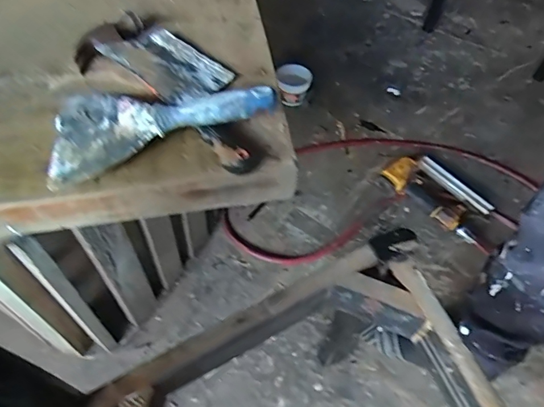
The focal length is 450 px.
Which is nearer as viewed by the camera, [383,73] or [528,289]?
[528,289]

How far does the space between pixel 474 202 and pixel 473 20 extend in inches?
30.00

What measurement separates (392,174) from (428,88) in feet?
1.375

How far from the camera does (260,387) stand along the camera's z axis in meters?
0.830

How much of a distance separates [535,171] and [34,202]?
3.865 feet

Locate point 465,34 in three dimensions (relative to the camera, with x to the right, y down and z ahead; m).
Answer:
(0.619, -0.539, 1.451)

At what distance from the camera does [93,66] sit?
532mm

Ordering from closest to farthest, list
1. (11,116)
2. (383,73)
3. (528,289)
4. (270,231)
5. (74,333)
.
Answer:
(11,116) → (528,289) → (74,333) → (270,231) → (383,73)

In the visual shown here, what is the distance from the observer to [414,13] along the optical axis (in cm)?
148.9

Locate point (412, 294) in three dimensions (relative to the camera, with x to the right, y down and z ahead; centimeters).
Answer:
(14.8, 9.5, 47.7)

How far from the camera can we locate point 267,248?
1017 mm

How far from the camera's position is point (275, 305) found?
1.544ft

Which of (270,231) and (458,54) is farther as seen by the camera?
(458,54)

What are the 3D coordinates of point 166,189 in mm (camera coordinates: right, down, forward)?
(-104, -14, 445)

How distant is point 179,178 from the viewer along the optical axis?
449mm

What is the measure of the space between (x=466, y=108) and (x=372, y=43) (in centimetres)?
35.7

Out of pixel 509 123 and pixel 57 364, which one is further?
pixel 509 123

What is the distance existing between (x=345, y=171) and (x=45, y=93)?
0.760m

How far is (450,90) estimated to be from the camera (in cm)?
130.5

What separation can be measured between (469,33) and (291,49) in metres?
0.616

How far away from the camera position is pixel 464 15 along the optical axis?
1.491 m

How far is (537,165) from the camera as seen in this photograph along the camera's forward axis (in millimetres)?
1187

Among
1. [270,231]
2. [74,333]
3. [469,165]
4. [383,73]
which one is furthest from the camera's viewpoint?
[383,73]
